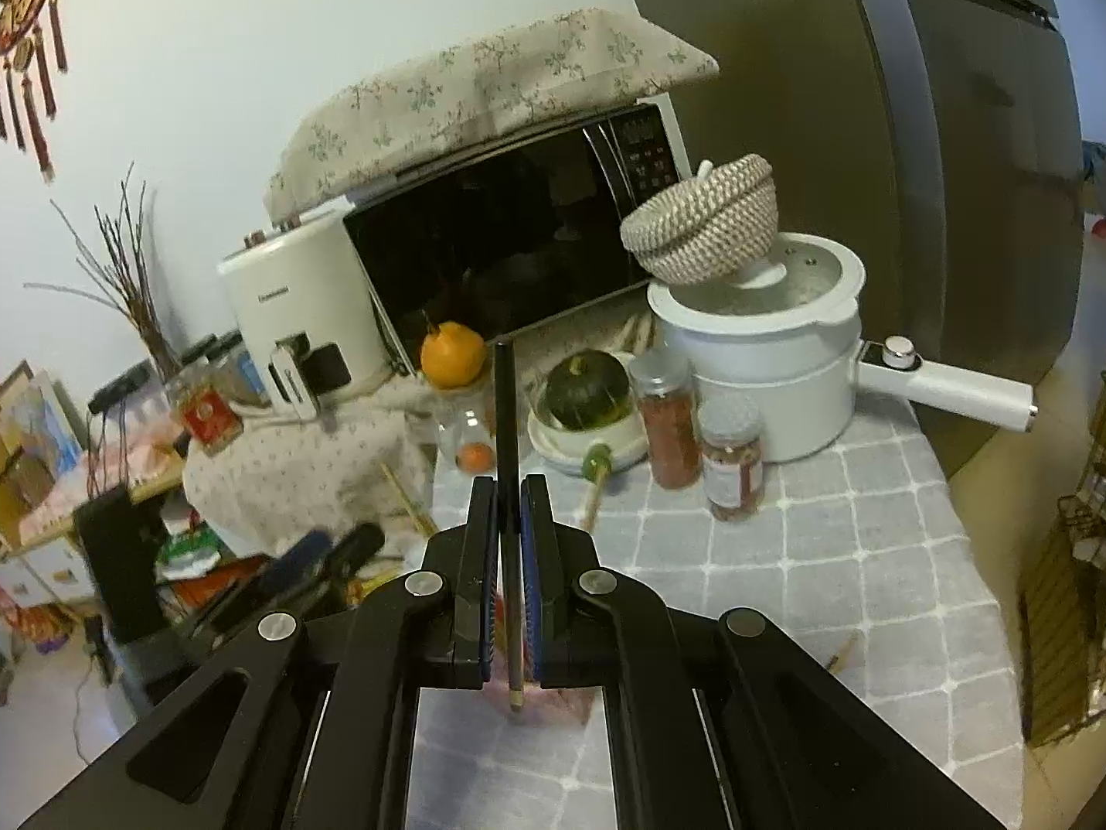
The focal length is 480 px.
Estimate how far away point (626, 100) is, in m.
0.528
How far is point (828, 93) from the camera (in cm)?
42.3
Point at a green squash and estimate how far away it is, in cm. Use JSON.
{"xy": [587, 391], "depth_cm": 52.8}
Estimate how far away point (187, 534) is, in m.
0.796
